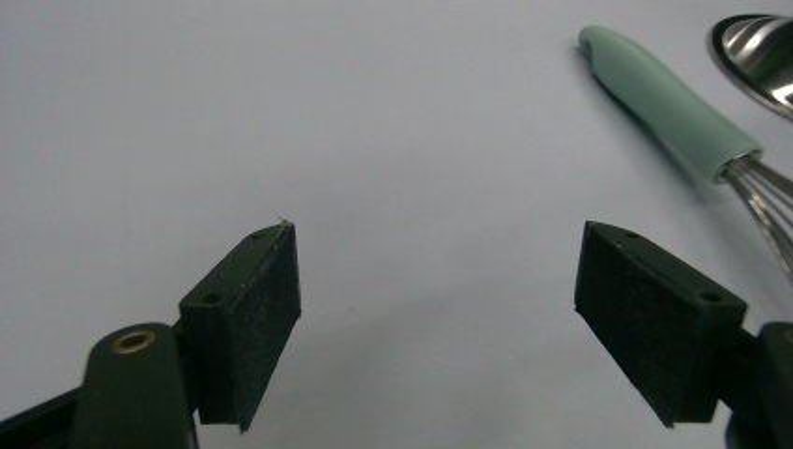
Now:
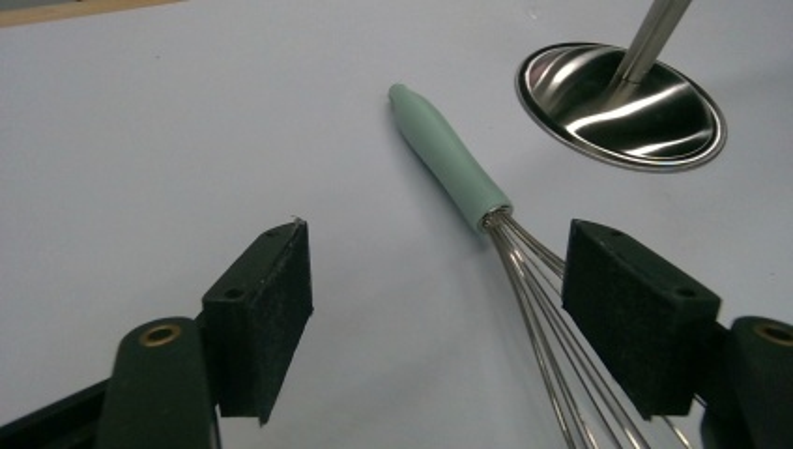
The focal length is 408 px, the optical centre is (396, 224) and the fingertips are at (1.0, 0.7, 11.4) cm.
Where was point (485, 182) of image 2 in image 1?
[723, 125]
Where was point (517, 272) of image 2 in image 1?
[762, 220]
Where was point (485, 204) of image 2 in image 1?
[725, 151]
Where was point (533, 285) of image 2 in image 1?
[777, 232]
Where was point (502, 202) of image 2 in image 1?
[751, 147]
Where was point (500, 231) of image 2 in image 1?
[739, 179]
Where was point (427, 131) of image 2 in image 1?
[637, 74]
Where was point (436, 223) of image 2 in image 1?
[653, 171]
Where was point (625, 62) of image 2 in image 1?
out of view
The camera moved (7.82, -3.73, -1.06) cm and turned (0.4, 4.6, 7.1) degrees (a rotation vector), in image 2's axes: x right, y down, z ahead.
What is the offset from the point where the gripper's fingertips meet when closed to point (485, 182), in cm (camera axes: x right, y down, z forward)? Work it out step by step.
Match in image 1: (723, 125)
Lens distortion: small
With the camera's turn undone = (723, 125) rotated by (-0.4, -4.6, -7.1) degrees = (659, 98)
Shift in x = 659 - 485 = 174 px
Pixels from centre = 659 - 396 = 263 px
Depth = (focal length * move right - pixels from centre * move ahead) / shift = (408 * 7.82 - 263 * (-1.06)) / 174 = (3190.56 - (-278.78)) / 174 = 3469.34 / 174 = 19.9 cm
Right of the camera = (x - centre x) * depth / focal length = (485 - 396) * 19.9 / 408 = 4.3 cm
Down from the camera = (y - centre y) * depth / focal length = (182 - 224) * 19.9 / 408 = -2.0 cm
From the fingertips = (right, down, depth) - fingertips = (4.3, -2.0, 19.9) - (1.0, 0.7, 11.4) = (3.3, -2.7, 8.5) cm
Between the fingers? no
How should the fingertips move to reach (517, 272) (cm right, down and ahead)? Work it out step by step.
Match in image 1: (762, 220)
Lens distortion: small
With the camera's turn undone = (762, 220) rotated by (-0.4, -4.6, -7.1) degrees = (704, 183)
Shift in x = 704 - 517 = 187 px
Pixels from centre = 704 - 396 = 308 px
Depth = (focal length * move right - pixels from centre * move ahead) / shift = (408 * 7.82 - 308 * (-1.06)) / 187 = (3190.56 - (-326.48)) / 187 = 3517.04 / 187 = 18.8 cm
Right of the camera = (x - centre x) * depth / focal length = (517 - 396) * 18.8 / 408 = 5.6 cm
Down from the camera = (y - centre y) * depth / focal length = (272 - 224) * 18.8 / 408 = 2.2 cm
From the fingertips = (right, down, depth) - fingertips = (5.6, 2.2, 18.8) - (1.0, 0.7, 11.4) = (4.6, 1.5, 7.4) cm
Between the fingers? no
